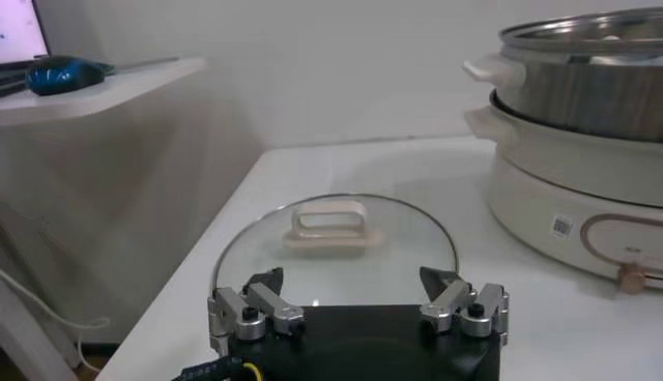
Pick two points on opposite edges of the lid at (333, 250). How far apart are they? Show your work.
Actual span ≈ 28.8 cm
Edge pixels: (225, 250), (454, 250)
Span in the image = 454 - 225 = 229 px
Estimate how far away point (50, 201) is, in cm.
88.8
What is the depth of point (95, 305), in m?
1.07
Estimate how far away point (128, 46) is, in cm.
69.6
